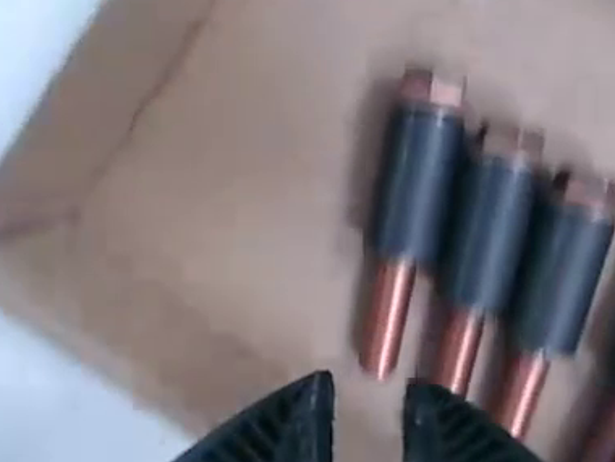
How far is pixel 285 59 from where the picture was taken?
7.13 inches

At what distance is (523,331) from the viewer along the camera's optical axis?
16.8cm

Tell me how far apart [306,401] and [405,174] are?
0.070 meters

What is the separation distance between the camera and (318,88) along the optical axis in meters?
0.180

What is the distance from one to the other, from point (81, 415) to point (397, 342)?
8.5 cm

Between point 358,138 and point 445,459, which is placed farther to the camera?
point 358,138

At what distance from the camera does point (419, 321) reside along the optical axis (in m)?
0.182

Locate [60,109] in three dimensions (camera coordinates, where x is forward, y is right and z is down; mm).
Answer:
(148, -47, -23)

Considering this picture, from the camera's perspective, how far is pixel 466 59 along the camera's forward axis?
17.5cm

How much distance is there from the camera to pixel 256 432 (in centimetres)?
11.1

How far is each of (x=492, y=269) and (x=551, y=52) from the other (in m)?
0.054

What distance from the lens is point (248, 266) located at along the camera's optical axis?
7.33 inches

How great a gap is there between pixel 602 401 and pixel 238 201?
4.11 inches

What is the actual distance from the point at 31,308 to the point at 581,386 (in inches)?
5.08

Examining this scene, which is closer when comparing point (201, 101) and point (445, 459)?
point (445, 459)

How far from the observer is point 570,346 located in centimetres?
16.5

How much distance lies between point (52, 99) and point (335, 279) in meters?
0.075

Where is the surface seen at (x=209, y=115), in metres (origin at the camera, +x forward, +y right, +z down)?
(0.184, -0.024, -0.028)

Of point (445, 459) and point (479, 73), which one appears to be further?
point (479, 73)

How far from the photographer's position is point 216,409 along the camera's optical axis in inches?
6.34

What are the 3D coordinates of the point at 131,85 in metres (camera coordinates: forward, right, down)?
(0.169, -0.038, -0.032)
